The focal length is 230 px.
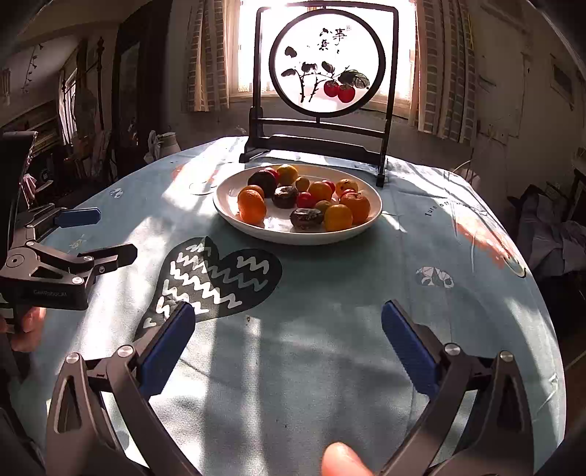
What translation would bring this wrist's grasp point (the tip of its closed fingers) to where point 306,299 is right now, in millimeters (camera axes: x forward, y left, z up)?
(82, -14, -22)

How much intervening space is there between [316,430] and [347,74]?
59.1cm

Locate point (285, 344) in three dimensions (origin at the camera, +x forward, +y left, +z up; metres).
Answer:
(0.172, 0.004, -0.087)

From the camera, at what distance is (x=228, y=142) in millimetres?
730

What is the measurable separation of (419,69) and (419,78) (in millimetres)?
44

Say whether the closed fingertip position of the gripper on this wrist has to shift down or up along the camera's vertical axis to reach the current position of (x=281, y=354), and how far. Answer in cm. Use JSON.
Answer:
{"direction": "down", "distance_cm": 5.6}

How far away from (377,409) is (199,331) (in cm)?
16.1

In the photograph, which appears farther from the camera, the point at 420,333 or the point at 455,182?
the point at 455,182

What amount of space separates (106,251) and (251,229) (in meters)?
0.155

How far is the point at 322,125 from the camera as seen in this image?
502 mm

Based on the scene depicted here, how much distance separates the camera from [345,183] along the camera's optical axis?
35.7cm

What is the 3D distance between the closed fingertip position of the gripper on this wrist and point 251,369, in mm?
76

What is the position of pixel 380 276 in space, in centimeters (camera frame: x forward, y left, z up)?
(23.3, -10.0, -4.2)

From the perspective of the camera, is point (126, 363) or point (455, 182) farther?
point (455, 182)

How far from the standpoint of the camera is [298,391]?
0.449 ft

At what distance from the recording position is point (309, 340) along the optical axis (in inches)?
6.85

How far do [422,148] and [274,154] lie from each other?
2.579 ft

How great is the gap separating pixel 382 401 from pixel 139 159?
6.323 feet

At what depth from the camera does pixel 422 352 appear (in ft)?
0.215

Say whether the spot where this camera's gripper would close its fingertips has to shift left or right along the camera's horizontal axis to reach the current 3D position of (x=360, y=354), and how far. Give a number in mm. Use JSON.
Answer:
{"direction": "right", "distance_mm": 56}

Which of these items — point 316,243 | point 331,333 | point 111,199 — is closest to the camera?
point 331,333

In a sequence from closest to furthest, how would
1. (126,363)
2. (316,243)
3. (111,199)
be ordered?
(126,363) < (316,243) < (111,199)

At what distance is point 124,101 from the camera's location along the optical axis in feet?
3.808

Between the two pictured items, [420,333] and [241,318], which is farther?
[241,318]

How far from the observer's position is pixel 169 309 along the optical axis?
0.192 m

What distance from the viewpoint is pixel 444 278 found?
0.696 ft

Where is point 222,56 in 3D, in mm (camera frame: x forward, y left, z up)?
(914, 381, 1027)
